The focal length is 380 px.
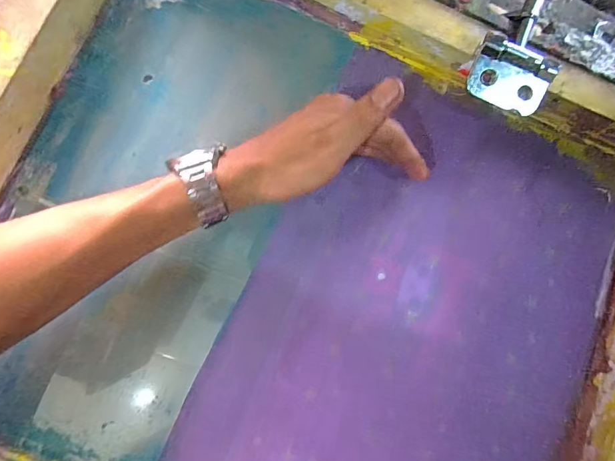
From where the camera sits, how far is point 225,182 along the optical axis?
0.25m

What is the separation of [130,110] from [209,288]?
0.16 m

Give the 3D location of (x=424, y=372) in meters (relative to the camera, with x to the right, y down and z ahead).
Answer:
(0.097, 0.117, 0.313)

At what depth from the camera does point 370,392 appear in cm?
31.0

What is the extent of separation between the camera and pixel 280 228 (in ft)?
1.03

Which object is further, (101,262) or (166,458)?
(166,458)

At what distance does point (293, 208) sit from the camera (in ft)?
1.03

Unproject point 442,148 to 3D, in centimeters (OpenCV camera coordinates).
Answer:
(12.1, -7.3, 32.7)

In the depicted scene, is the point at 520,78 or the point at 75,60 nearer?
the point at 520,78

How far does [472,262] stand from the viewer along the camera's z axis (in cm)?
32.5

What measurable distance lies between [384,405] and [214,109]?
0.28 metres

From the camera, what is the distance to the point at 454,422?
31.1cm

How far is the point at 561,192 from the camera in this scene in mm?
336

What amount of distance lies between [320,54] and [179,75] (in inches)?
4.72

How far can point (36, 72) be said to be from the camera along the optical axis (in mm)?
285

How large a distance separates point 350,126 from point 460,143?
0.15 metres

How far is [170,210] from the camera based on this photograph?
0.808 feet

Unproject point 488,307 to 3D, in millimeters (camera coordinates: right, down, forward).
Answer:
(157, 67, 321)

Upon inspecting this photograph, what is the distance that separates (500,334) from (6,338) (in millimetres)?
351

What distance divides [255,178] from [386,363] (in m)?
0.18

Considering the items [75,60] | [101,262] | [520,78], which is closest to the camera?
[101,262]

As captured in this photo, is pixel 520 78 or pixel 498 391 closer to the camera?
pixel 520 78

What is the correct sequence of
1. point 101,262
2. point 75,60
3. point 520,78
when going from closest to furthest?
point 101,262 → point 520,78 → point 75,60
